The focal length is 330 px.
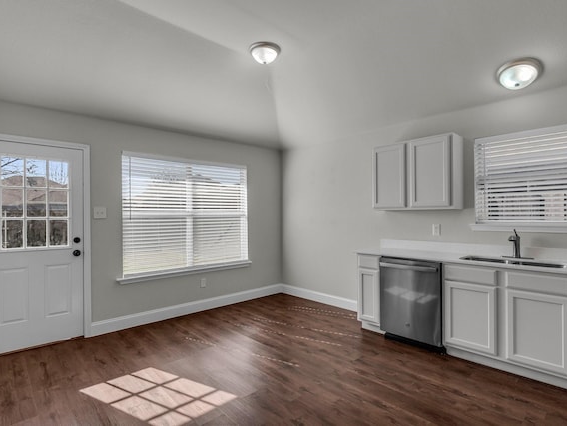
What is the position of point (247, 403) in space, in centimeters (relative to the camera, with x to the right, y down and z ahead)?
(-26, 134, 236)

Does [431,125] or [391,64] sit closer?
[391,64]

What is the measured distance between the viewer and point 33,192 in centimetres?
334

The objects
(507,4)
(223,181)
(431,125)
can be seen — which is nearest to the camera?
(507,4)

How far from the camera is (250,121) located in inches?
177

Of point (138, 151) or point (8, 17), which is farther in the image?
point (138, 151)

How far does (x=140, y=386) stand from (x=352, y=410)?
1630 millimetres

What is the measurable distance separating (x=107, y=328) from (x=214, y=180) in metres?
2.26

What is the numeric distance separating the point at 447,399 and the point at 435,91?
109 inches

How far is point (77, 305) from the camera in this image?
3580mm

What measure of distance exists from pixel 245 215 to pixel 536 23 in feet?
12.9

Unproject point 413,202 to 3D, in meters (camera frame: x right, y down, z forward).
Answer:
(1.40, -0.11, 3.59)

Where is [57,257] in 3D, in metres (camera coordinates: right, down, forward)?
(-2.35, 0.46, 3.47)

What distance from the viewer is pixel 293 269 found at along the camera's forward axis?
539 cm

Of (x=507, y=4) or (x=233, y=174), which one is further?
(x=233, y=174)

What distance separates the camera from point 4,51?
2689 mm

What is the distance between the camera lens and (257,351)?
10.7 feet

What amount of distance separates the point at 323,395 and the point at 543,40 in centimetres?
319

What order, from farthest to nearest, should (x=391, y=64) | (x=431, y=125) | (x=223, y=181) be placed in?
(x=223, y=181) → (x=431, y=125) → (x=391, y=64)

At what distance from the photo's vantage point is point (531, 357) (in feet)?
8.64

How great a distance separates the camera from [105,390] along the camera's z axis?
8.37 ft

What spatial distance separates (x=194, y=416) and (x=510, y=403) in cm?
219

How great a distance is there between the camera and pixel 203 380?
8.84 ft
